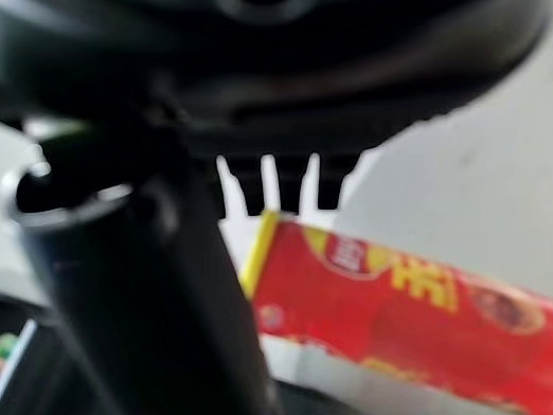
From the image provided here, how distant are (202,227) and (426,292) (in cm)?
11.8

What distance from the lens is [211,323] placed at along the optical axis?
61 mm

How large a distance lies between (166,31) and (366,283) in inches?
4.87

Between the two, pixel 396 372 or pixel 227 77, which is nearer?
pixel 227 77

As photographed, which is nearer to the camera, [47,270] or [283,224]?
[47,270]

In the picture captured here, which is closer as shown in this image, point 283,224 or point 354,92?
point 354,92

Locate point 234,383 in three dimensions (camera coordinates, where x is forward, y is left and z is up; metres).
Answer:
(0.066, 0.009, -0.037)

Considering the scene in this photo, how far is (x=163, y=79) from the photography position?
0.050m

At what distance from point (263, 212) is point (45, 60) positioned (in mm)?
109

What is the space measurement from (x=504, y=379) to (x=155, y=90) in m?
0.168

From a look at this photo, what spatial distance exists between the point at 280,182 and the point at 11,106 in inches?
3.39

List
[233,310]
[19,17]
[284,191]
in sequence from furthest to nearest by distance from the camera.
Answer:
[284,191], [233,310], [19,17]

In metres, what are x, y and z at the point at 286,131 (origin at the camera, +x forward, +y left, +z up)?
(0.062, -0.002, 0.015)

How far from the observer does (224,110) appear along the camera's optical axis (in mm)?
56

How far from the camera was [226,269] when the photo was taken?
0.067 m

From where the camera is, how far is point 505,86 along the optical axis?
17.14 inches

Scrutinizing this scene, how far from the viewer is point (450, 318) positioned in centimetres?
13.5

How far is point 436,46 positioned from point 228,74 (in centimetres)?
3.2

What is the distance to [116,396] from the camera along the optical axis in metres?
0.060

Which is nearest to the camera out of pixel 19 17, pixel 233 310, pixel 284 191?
pixel 19 17

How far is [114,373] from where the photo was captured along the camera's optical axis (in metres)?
0.059

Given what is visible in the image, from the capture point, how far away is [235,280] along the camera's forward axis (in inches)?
2.74

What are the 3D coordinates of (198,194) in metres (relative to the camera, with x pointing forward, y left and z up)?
(0.062, 0.015, 0.002)
